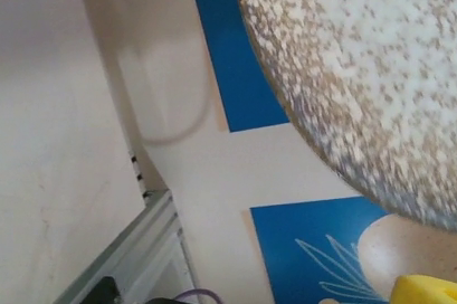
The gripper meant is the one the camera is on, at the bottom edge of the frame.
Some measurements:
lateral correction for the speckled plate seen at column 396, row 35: right
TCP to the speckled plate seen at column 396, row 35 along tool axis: 11.6 centimetres
